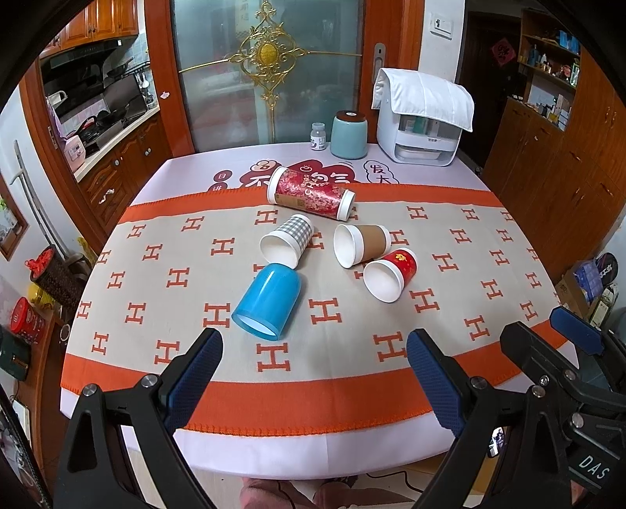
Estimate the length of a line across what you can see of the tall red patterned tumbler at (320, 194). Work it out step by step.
Physical size ≈ 17.7 cm
Opposite edges: (268, 182), (352, 202)
Apparent size = √((352 - 268)² + (202 - 182)²) = 86 px
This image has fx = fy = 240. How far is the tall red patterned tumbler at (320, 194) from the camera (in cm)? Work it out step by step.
Depth = focal length × physical size / apparent size = 240 × 17.7 / 86 = 49.4 cm
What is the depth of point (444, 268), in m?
0.428
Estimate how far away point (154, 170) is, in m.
1.662
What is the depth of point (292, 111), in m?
0.726
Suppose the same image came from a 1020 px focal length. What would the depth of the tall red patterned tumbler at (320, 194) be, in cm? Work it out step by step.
Depth = focal length × physical size / apparent size = 1020 × 17.7 / 86 = 209.9 cm
